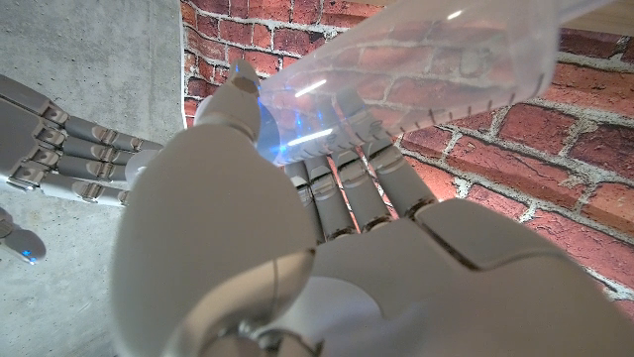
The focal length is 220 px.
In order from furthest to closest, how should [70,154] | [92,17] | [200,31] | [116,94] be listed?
[200,31] > [116,94] > [92,17] > [70,154]

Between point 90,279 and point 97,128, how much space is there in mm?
971

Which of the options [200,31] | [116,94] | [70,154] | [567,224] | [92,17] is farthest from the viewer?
[200,31]

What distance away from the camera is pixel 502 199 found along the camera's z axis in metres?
0.384

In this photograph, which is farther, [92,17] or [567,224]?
[92,17]

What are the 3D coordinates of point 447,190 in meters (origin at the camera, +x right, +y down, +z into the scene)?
(0.263, 0.012, 0.429)

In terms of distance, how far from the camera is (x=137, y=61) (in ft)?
2.344

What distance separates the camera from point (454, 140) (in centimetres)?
42.3

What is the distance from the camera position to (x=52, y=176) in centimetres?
22.0

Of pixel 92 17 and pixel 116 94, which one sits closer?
pixel 92 17

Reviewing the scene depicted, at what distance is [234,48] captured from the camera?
2.590ft

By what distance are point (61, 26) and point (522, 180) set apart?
107.8cm

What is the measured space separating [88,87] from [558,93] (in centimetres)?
109.2

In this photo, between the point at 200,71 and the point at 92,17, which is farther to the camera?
the point at 200,71

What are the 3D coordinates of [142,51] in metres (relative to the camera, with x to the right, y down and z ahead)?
(-0.550, -0.396, 0.714)

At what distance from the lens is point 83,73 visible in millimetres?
627

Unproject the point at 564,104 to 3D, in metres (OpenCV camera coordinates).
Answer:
(0.395, -0.115, 0.346)

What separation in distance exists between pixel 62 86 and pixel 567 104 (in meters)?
1.119

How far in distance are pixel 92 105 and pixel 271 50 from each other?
565 millimetres

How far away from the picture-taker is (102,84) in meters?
0.667

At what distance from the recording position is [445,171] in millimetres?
431

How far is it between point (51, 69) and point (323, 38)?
0.722 metres

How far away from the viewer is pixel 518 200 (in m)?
0.373
